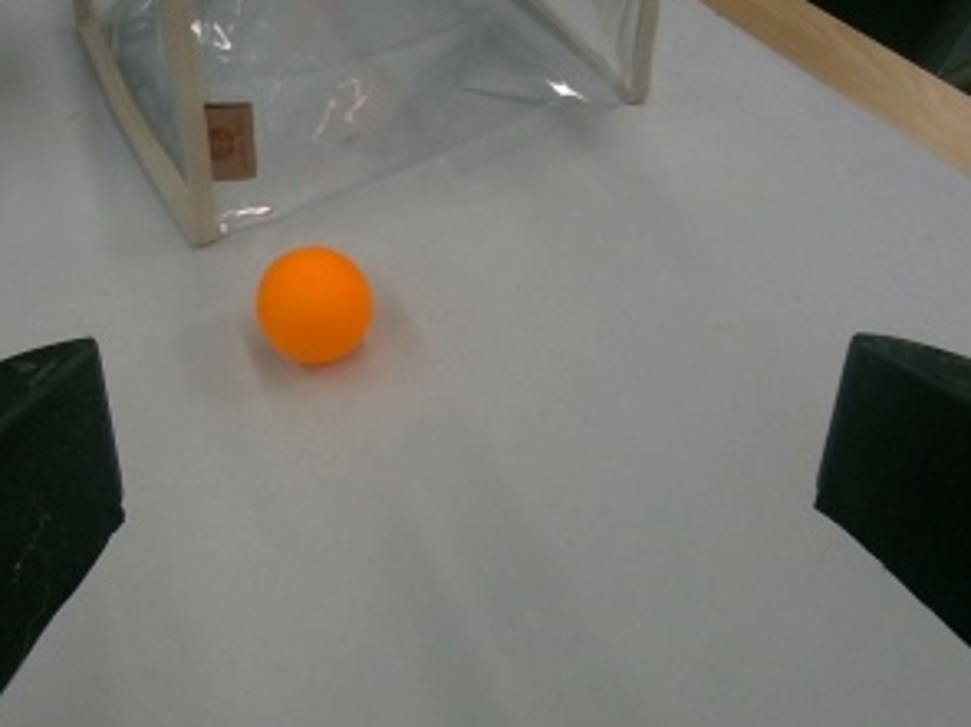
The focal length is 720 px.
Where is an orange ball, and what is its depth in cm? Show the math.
Location: (314, 307)
Opposite edges: (314, 248), (314, 363)
Size in the image = 363 − 248 = 115 px
Real size ≈ 3.9 cm
Distance = focal length × real size ÷ size in the image = 720 × 3.9 ÷ 115 = 24.4 cm
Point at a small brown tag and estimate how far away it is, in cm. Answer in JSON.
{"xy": [225, 116], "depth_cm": 26.5}
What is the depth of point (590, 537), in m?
0.22
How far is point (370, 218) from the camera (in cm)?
31.0
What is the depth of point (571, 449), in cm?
23.9
